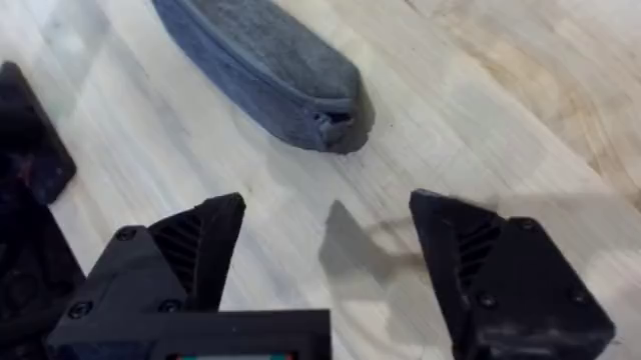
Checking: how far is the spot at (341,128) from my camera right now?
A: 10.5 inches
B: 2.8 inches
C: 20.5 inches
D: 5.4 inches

A

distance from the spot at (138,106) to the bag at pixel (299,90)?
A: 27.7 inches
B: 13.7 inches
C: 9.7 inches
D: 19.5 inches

C

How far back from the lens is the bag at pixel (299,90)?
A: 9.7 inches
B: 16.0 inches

A

